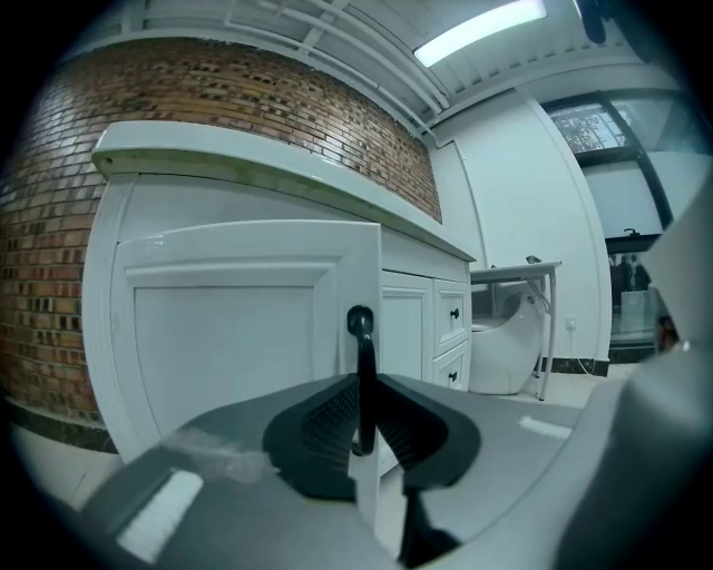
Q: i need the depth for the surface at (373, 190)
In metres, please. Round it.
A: The depth of the surface at (373, 190) is 0.26 metres.
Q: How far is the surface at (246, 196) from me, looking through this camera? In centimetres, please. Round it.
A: The distance between the lens and the surface at (246, 196) is 17 centimetres.
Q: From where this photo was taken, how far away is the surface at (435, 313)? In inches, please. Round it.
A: Seen from the camera, the surface at (435, 313) lies at a depth of 17 inches.
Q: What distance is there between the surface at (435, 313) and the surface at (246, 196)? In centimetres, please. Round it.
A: The distance separating the surface at (435, 313) and the surface at (246, 196) is roughly 48 centimetres.
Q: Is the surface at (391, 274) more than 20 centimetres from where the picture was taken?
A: Yes.
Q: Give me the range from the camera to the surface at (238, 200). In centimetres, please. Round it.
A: Along the camera's viewing axis, the surface at (238, 200) is 17 centimetres out.
